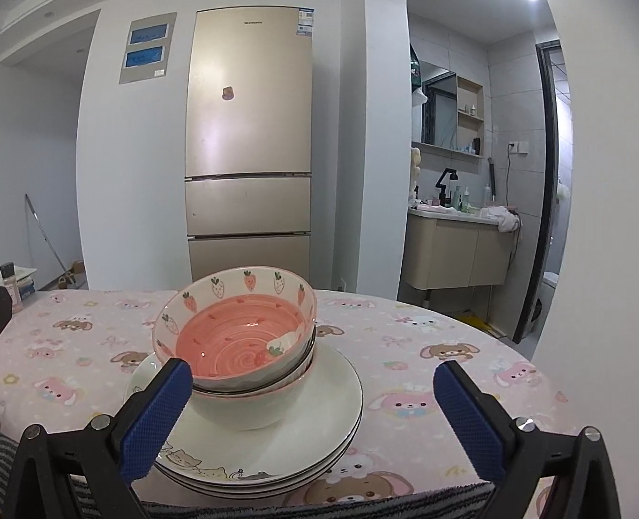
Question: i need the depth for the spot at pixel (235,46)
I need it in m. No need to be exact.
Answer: I'd say 0.93 m.

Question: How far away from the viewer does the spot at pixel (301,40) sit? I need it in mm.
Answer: It's 973 mm away.

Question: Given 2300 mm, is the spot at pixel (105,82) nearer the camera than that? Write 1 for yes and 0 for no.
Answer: 1

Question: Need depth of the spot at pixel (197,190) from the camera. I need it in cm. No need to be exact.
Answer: The spot at pixel (197,190) sits about 107 cm away.

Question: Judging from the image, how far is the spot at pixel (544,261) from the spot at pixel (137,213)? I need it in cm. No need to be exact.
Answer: That's roughly 263 cm.

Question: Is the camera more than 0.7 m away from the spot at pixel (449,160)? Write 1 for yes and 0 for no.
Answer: 1

